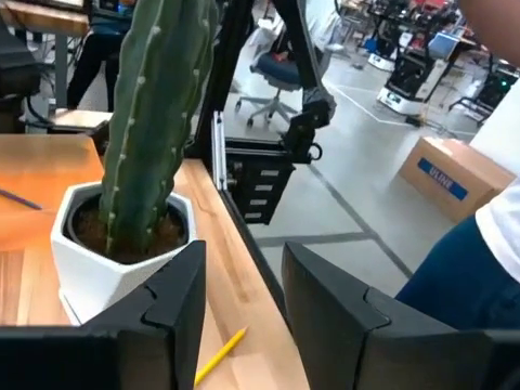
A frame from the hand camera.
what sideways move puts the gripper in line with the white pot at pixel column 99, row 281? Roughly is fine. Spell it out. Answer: Left: eleven centimetres
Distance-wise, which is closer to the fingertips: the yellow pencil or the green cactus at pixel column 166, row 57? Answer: The green cactus
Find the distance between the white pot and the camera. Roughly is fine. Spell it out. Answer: Thirty centimetres
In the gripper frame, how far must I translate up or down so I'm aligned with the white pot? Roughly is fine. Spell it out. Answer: Down: twelve centimetres
